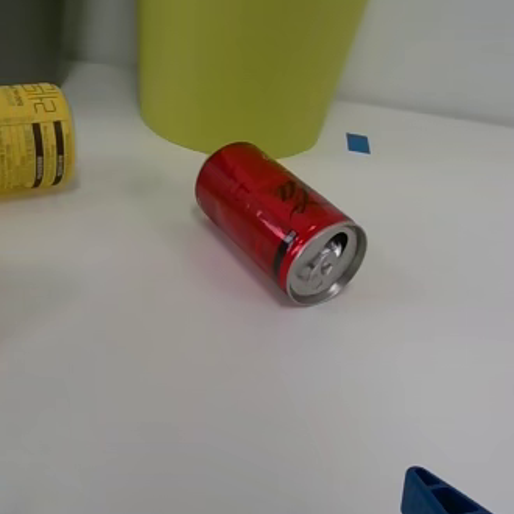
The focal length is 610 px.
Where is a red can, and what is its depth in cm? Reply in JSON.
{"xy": [309, 248], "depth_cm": 31.0}
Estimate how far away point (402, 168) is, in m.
0.499
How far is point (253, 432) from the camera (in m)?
0.267
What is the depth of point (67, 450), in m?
0.249
